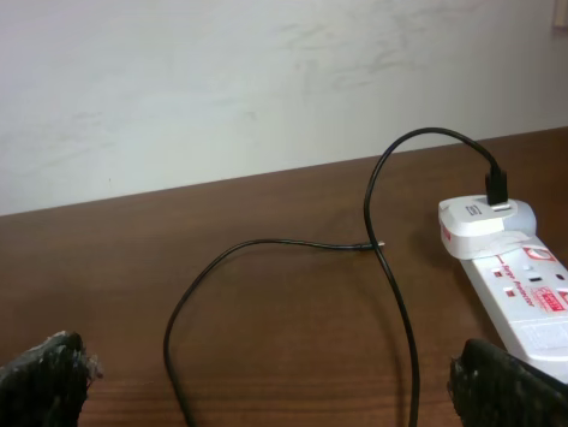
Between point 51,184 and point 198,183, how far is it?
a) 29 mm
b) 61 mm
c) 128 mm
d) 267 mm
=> d
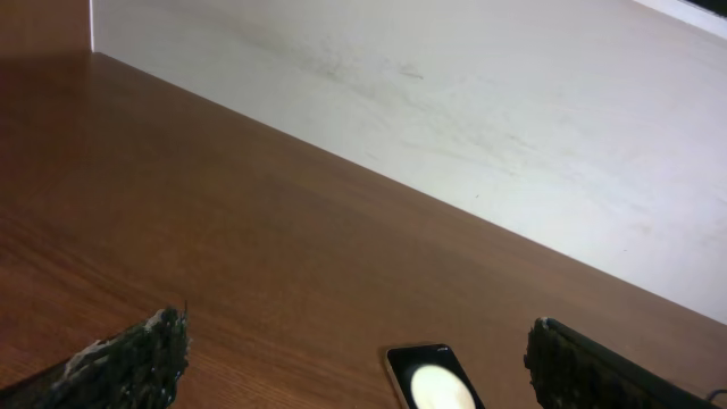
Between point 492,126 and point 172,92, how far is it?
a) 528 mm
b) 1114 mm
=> a
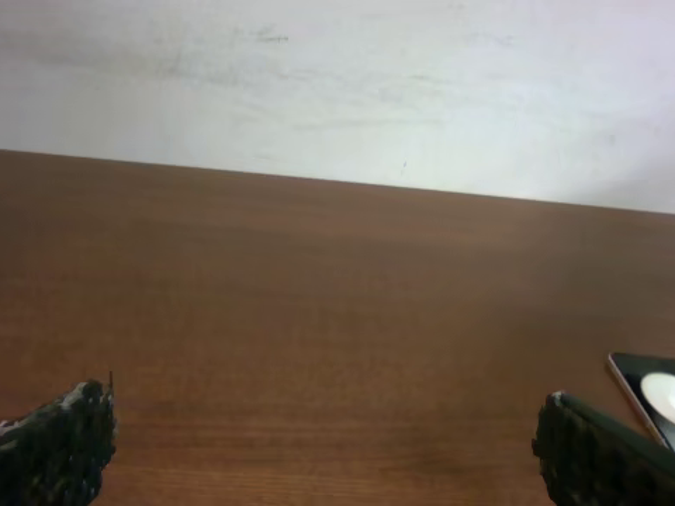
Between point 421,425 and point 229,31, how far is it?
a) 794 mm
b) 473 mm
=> b
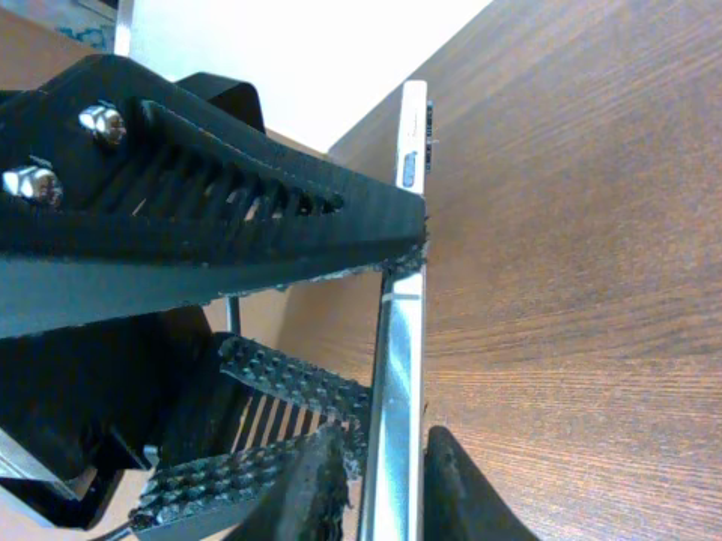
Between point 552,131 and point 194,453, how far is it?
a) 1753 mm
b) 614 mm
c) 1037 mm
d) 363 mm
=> d
